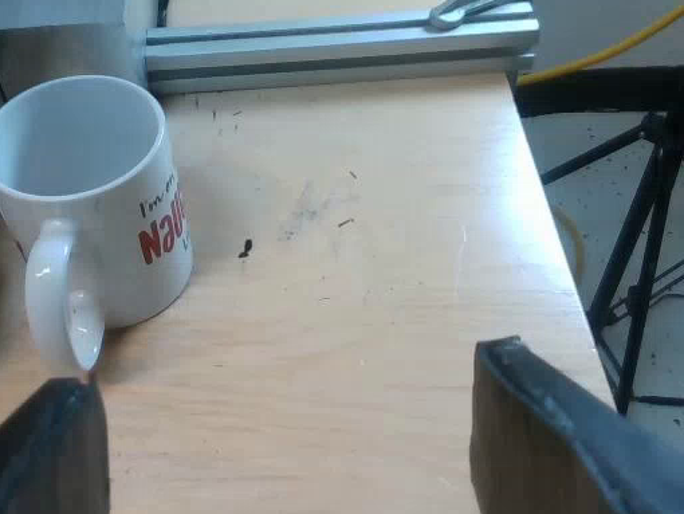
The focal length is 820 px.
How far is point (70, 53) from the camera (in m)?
0.452
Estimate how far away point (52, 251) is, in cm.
33.6
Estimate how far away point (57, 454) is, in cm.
9.5
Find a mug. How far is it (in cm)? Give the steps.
Position in the image: (74, 156)
Edges: (52, 80), (129, 323)
Size in pixels = sqrt((129 - 52)^2 + (323 - 80)^2) = 255 px
Real size: about 12.2 cm
Distance from the camera = focal length * real size / size in pixels = 820 * 12.2 / 255 = 39.2 cm
